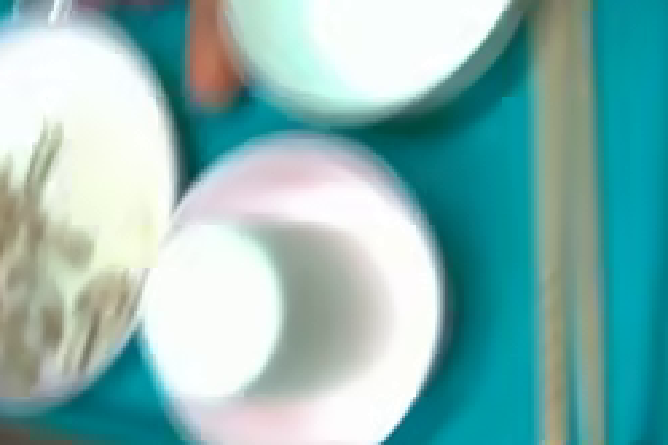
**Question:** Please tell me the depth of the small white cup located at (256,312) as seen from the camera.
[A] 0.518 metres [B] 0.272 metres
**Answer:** [B] 0.272 metres

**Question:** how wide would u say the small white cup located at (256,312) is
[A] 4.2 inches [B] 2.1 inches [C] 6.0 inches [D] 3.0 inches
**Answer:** [D] 3.0 inches

